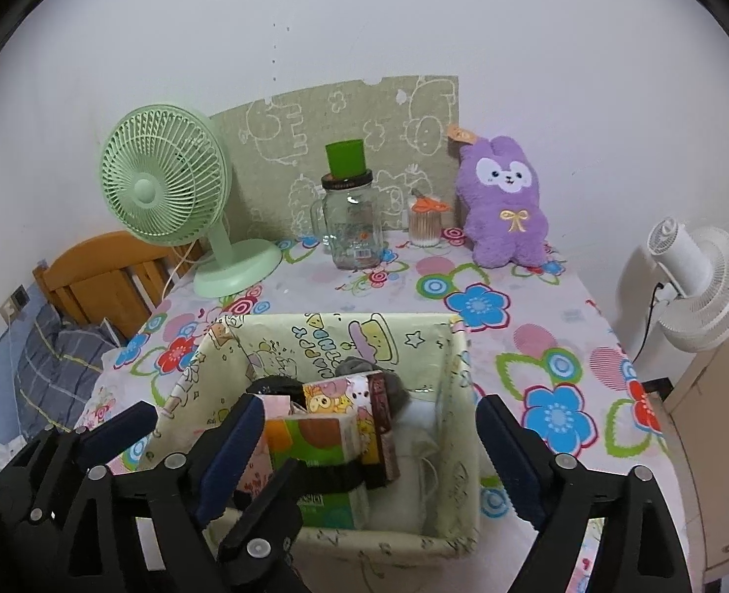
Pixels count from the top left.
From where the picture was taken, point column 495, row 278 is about 0.401 metres away.
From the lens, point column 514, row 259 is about 0.415 metres away.
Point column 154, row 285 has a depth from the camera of 0.661 metres.
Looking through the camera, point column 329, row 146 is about 0.379 metres away.
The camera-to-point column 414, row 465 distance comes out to 0.180 metres.
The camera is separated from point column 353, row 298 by 0.404 metres.
